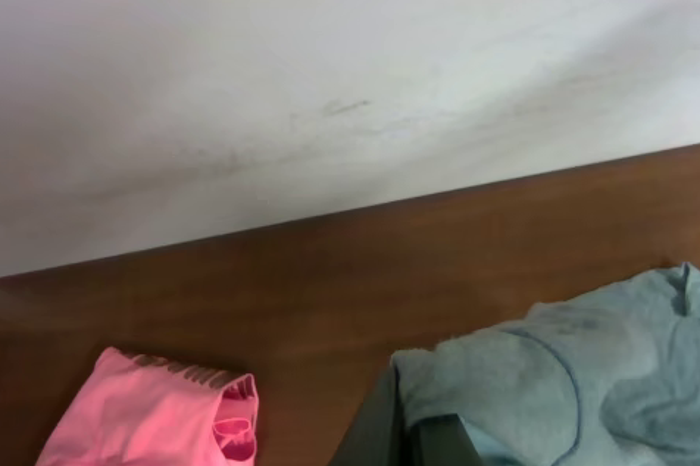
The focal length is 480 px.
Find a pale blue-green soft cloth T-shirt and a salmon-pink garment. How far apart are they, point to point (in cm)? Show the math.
Pale blue-green soft cloth T-shirt: pixel (653, 382), depth ≈ 41.3 cm
Salmon-pink garment: pixel (156, 425), depth ≈ 41.1 cm
Difference in the image plane ≈ 43.4 cm
Depth difference = 41.3 − 41.1 = 0.2 cm
Distance = √(difference in the image plane² + depth difference²) = √(43.4² + 0.2²) = 43.4 cm
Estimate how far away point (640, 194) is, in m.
0.486
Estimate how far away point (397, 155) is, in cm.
44.5
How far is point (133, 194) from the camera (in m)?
0.449
